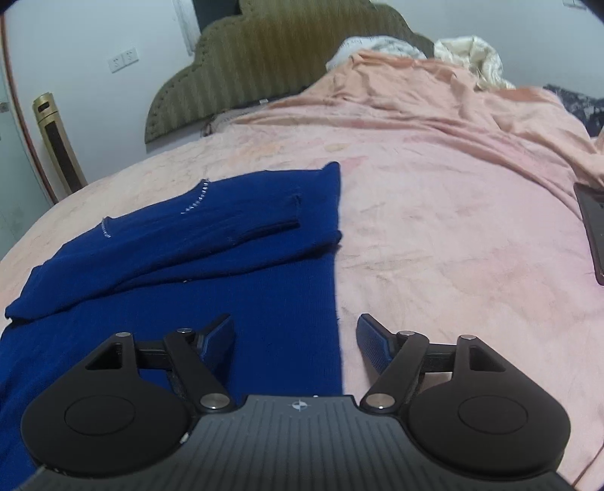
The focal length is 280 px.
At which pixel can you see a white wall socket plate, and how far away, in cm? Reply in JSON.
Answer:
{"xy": [123, 59], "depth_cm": 101.8}

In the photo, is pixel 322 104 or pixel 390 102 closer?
pixel 390 102

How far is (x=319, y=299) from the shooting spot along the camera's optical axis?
167 millimetres

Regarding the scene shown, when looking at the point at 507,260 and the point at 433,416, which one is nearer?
the point at 433,416

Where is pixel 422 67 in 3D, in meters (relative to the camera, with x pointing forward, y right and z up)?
(0.528, 0.303, 0.452)

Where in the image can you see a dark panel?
(57, 140)

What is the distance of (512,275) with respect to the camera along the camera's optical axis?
14.6 cm

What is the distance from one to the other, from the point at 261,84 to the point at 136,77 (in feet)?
2.327

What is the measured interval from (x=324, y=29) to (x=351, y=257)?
5.454ft

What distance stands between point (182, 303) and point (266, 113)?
0.576 metres

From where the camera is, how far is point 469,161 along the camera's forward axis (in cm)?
27.0

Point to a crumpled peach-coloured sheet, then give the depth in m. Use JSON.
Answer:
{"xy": [434, 87], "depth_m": 0.484}

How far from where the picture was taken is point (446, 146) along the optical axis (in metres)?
0.307

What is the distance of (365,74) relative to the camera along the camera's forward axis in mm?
594

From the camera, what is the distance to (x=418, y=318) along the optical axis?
0.143 m

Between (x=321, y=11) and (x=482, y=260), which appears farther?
(x=321, y=11)

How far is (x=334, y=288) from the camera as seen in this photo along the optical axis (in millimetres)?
173

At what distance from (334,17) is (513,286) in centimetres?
175.4

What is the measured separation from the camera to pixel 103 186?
0.632m

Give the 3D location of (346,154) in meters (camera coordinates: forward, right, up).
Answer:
(0.342, 0.061, 0.126)
